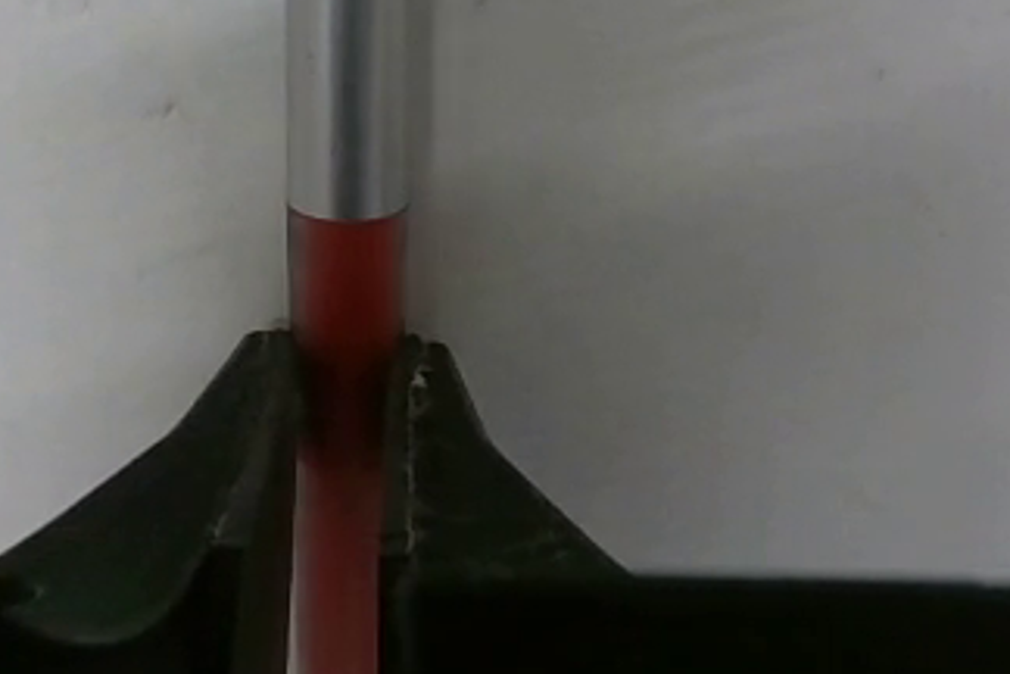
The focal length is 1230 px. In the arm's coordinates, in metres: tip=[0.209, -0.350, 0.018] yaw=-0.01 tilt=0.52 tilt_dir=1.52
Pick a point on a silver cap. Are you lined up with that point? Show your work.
Silver cap: pixel (350, 20)
Going straight down, the gripper lands at: (350, 368)
Error right in the image ≈ 0.001 m
Error up in the image ≈ 0.043 m
Image right, in the arm's axes = (cos(yaw), sin(yaw)) = (cos(-0.01), sin(-0.01)) = (1.000, -0.010)
Image up, in the arm's axes = (-sin(yaw), cos(yaw)) = (0.010, 1.000)
Move = error right × image right + error up × image up = 0.001 × (1.000, -0.010) + 0.043 × (0.010, 1.000) = (0.001, 0.043) m
Target = tip + move = (0.209, -0.350) + (0.001, 0.043) = (0.210, -0.307) m
Distance to move = √(0.001² + 0.043²) = 0.043 m
Lined up (within 0.02 m)? 0.043 ≥ 0.02, so no
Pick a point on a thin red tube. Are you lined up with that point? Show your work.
Thin red tube: pixel (350, 288)
Going straight down, the gripper lands at: (350, 368)
Error right in the image ≈ 0.001 m
Error up in the image ≈ 0.013 m
Image right, in the arm's axes = (cos(yaw), sin(yaw)) = (cos(-0.01), sin(-0.01)) = (1.000, -0.010)
Image up, in the arm's axes = (-sin(yaw), cos(yaw)) = (0.010, 1.000)
Move = error right × image right + error up × image up = 0.001 × (1.000, -0.010) + 0.013 × (0.010, 1.000) = (0.001, 0.013) m
Target = tip + move = (0.209, -0.350) + (0.001, 0.013) = (0.210, -0.337) m
Distance to move = √(0.001² + 0.013²) = 0.013 m
Lined up (within 0.02 m)? 0.013 < 0.02, so yes
